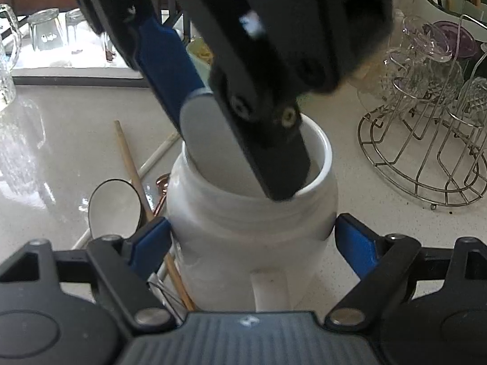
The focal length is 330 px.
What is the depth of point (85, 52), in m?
0.432
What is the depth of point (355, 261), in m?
0.107
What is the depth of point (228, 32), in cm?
5.5
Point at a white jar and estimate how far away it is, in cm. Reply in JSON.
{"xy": [249, 253], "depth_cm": 11.4}
